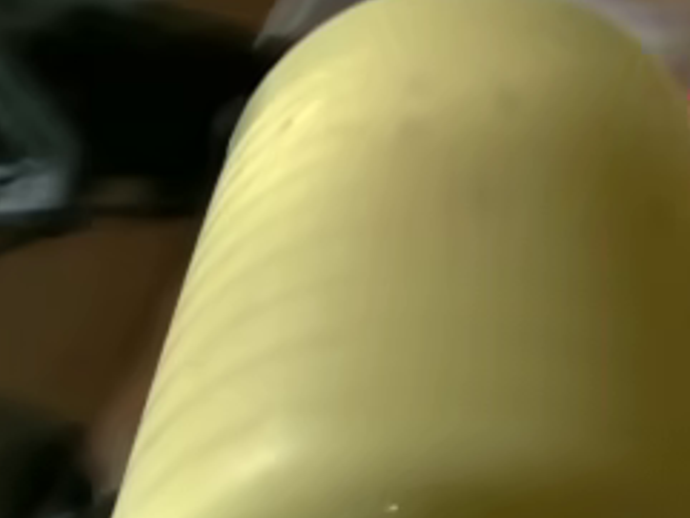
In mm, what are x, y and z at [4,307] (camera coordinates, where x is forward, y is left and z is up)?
(880, 303, -42)

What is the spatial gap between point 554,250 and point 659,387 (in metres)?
0.02

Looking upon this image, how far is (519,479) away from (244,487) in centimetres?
2.1

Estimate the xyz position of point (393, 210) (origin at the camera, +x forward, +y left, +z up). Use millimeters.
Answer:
(91, -5, 5)

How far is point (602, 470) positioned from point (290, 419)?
0.082ft

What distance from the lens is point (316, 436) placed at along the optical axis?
7.5cm

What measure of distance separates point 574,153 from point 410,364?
3.3 cm

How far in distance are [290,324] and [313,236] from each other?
11 mm

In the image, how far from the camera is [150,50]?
257 mm

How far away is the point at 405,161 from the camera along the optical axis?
9.6 cm

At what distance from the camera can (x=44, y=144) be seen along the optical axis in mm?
182

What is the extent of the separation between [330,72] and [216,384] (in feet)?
0.14

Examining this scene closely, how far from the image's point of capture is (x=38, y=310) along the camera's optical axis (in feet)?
2.93

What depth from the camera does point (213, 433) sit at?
8.1 centimetres

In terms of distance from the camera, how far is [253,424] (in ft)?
0.26

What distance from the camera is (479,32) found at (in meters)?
0.11

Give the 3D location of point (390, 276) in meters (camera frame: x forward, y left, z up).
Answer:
(0.085, -0.004, -0.001)

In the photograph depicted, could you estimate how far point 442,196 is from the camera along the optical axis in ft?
0.30
